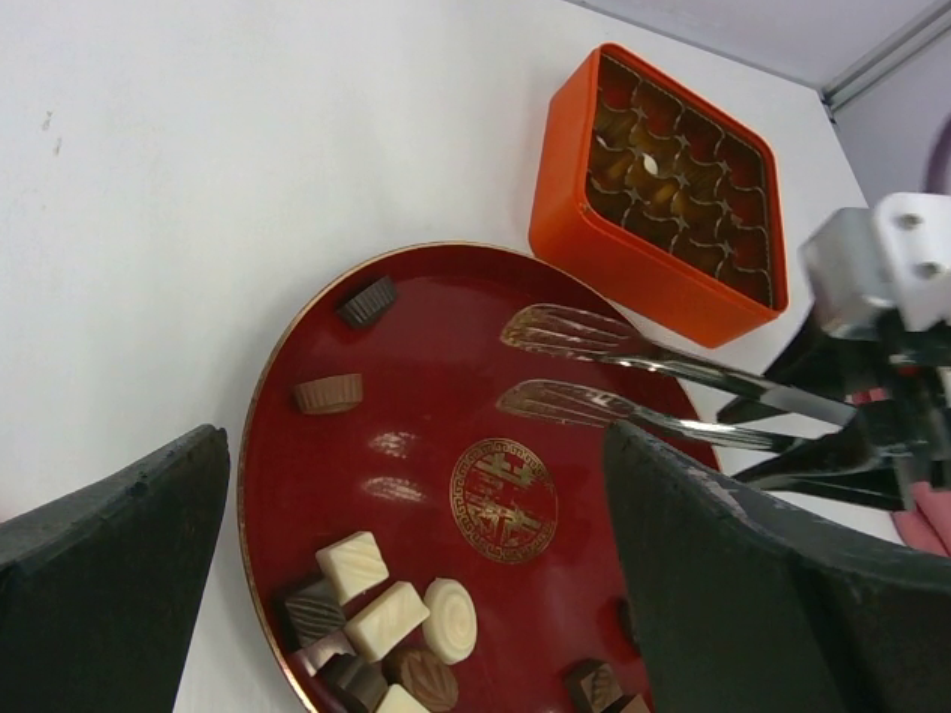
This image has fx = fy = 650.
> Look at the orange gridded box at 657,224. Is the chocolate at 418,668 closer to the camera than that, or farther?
Closer.
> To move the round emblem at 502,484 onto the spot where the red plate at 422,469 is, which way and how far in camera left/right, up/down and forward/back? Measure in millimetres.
Left 44 millimeters; up 11 millimeters; back 17 millimeters.
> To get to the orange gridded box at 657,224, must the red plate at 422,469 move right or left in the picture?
Right.
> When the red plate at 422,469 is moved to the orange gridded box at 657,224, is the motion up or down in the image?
Up.
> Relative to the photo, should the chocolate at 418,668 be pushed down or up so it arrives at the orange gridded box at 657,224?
Up.
